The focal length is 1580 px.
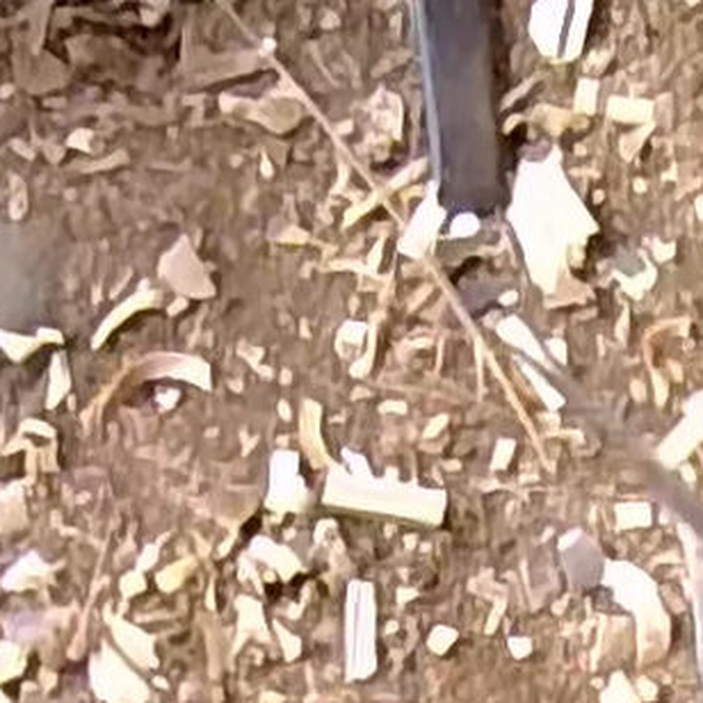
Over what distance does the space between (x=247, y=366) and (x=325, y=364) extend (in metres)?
0.024

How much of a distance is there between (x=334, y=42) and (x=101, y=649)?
206 mm

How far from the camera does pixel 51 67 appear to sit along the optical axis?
533 mm

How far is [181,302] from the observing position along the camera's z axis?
50.3cm

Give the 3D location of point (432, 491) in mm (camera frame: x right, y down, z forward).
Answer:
(25, 43, 488)

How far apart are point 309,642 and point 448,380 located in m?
0.089

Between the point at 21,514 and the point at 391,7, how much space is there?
0.201m

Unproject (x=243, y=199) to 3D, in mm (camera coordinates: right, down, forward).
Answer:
(-34, -49, 511)

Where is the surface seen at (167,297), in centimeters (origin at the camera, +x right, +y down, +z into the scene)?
(-5.7, -1.7, 50.3)

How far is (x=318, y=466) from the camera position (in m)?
0.493

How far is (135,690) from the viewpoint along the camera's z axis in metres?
0.482

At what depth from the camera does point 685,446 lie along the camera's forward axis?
48.1cm

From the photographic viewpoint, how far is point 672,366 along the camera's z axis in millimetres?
488

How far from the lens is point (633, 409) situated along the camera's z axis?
0.486 metres

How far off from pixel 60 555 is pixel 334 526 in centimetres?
8.3

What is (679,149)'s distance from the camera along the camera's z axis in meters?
0.501

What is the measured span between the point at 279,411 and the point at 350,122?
3.83 inches

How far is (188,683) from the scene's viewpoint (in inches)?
18.98
